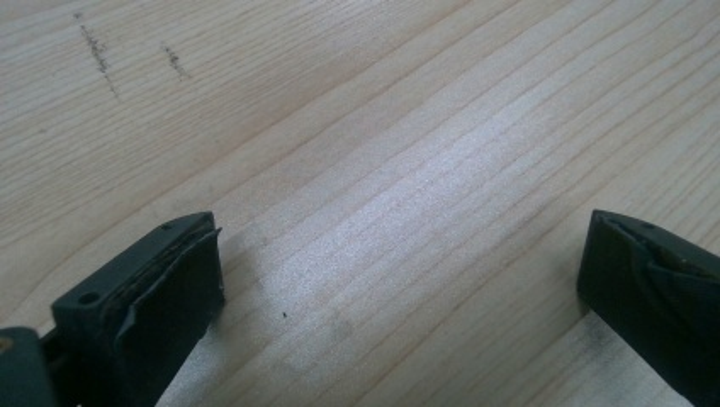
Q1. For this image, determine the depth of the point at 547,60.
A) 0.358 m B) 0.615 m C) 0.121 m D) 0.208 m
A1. C

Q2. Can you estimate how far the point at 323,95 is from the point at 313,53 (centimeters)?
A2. 1.7 cm.

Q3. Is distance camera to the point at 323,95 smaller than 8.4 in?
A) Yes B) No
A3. A

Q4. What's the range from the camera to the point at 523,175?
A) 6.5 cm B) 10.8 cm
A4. B

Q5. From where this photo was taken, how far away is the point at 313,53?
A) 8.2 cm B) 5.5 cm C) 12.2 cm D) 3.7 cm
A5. C

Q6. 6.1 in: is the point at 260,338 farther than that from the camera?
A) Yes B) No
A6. B

